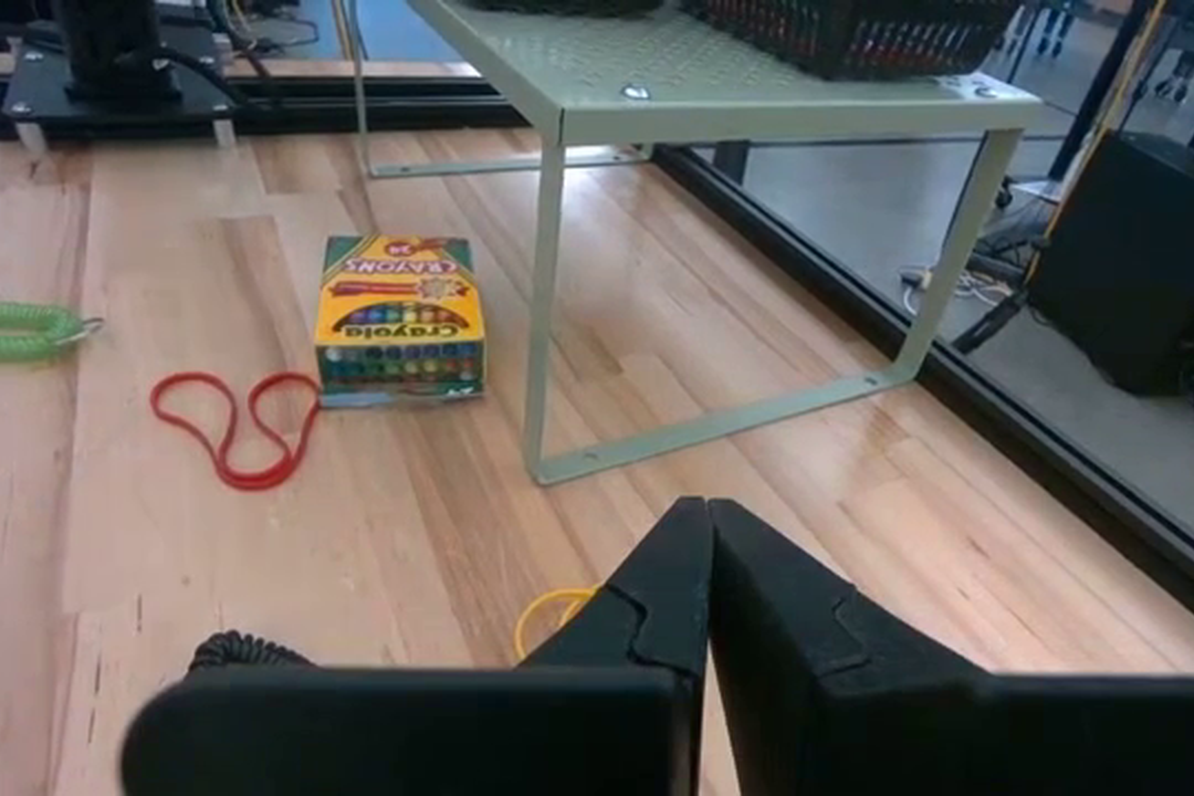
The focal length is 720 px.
Q: Compared to 10 cm, is the box wider? True or false?
A: false
